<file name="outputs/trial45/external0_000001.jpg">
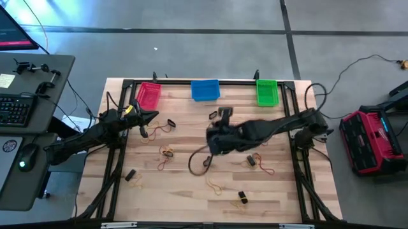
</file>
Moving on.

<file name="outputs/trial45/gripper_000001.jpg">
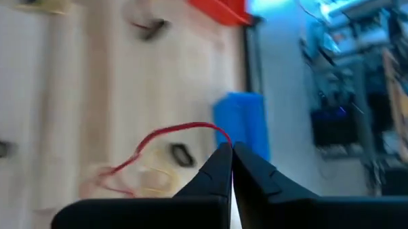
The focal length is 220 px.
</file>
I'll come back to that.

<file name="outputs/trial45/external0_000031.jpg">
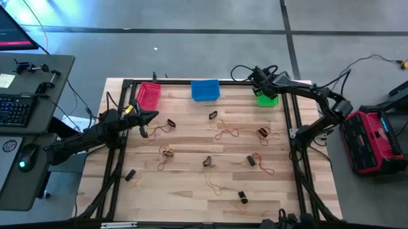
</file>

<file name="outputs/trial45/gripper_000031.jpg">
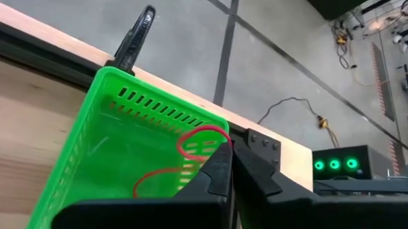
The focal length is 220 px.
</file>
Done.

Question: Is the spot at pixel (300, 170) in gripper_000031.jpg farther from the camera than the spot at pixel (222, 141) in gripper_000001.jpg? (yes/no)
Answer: No.

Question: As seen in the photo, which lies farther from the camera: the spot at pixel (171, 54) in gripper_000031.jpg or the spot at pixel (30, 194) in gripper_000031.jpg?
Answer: spot at pixel (171, 54) in gripper_000031.jpg

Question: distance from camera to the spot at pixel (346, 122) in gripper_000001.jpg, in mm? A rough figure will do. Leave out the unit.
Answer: 2498

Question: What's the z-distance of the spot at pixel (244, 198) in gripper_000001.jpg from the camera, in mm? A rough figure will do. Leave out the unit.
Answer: 77

